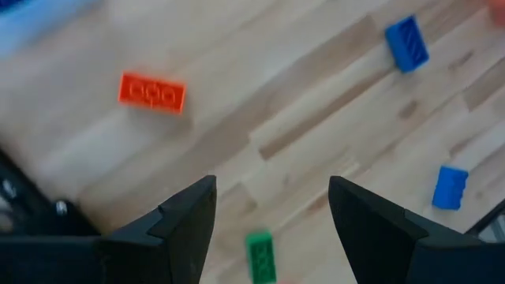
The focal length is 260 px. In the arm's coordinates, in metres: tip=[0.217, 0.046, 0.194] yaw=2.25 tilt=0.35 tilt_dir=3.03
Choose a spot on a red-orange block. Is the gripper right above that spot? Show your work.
Red-orange block: at (151, 93)
Going straight down, the gripper lands at: (220, 142)
Offset right in the picture ≈ -0.072 m
Offset up in the picture ≈ 0.056 m
Picture right, in the arm's axes = (cos(yaw), sin(yaw)) = (cos(2.25), sin(2.25)) = (-0.628, 0.778)
Picture up, in the arm's axes = (-sin(yaw), cos(yaw)) = (-0.778, -0.628)
Move = offset right · picture right + offset up · picture up = -0.072 · (-0.628, 0.778) + 0.056 · (-0.778, -0.628) = (0.002, -0.091) m
Goal = tip + move = (0.217, 0.046) + (0.002, -0.091) = (0.219, -0.045) m
Length of the move = √(0.002² + (-0.091)²) = 0.091 m
Lined up (within 0.02 m)? 0.091 ≥ 0.02, so no
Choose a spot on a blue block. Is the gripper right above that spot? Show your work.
Blue block: at (404, 36)
Going straight down, the gripper lands at: (220, 142)
Offset right in the picture ≈ 0.244 m
Offset up in the picture ≈ 0.135 m
Picture right, in the arm's axes = (cos(yaw), sin(yaw)) = (cos(2.25), sin(2.25)) = (-0.628, 0.778)
Picture up, in the arm's axes = (-sin(yaw), cos(yaw)) = (-0.778, -0.628)
Move = offset right · picture right + offset up · picture up = 0.244 · (-0.628, 0.778) + 0.135 · (-0.778, -0.628) = (-0.258, 0.105) m
Goal = tip + move = (0.217, 0.046) + (-0.258, 0.105) = (-0.041, 0.151) m
Length of the move = √((-0.258)² + 0.105²) = 0.279 m
Lined up (within 0.02 m)? 0.279 ≥ 0.02, so no
